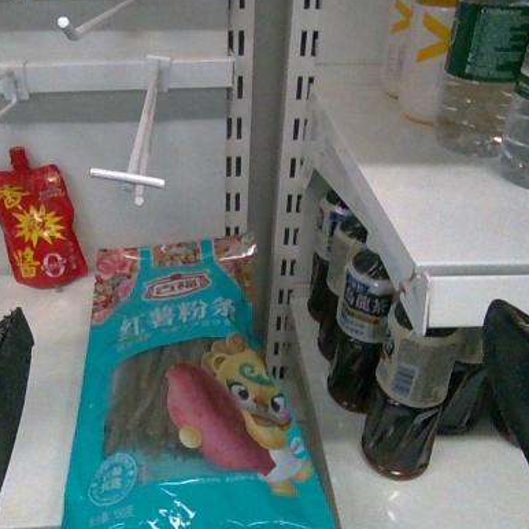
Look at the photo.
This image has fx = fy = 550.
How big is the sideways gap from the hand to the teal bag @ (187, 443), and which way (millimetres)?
About 21 millimetres to the left.
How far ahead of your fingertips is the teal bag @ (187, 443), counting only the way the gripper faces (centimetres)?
Roughly 20.6 centimetres.
